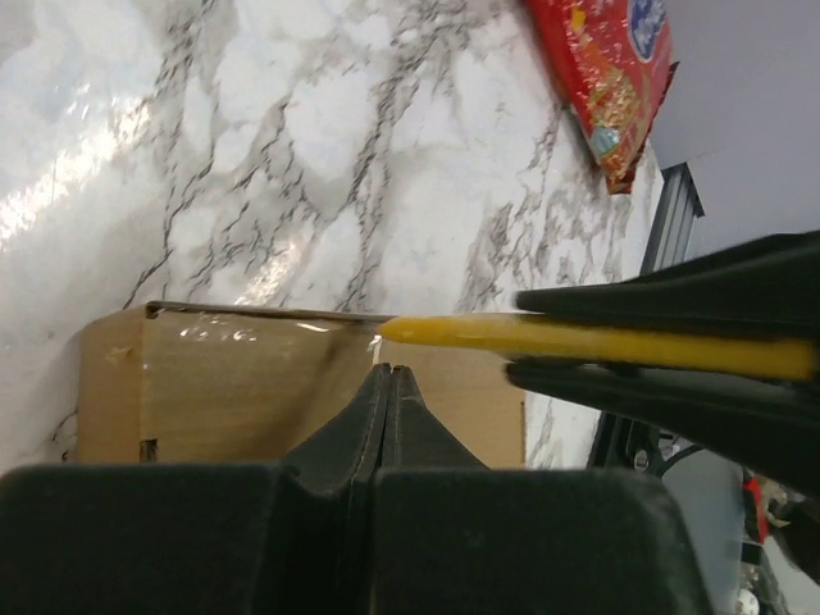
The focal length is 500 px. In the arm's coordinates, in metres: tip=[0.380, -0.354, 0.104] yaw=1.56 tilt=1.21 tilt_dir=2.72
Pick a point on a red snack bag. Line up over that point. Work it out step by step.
Red snack bag: pixel (611, 71)
Spot straight below the gripper: (350, 378)
Error right in the picture: about 0.272 m
Error up in the picture: about 0.251 m
Picture right, in the arm's axes = (cos(yaw), sin(yaw)) = (cos(1.56), sin(1.56)) = (0.011, 1.000)
Picture up, in the arm's axes = (-sin(yaw), cos(yaw)) = (-1.000, 0.011)
Move = error right * picture right + error up * picture up = 0.272 * (0.011, 1.000) + 0.251 * (-1.000, 0.011) = (-0.248, 0.275) m
Goal = tip + move = (0.380, -0.354) + (-0.248, 0.275) = (0.132, -0.079) m
Distance to move = sqrt((-0.248)^2 + 0.275^2) = 0.370 m
Lined up before moving (within 0.02 m)? 0.370 >= 0.02, so no
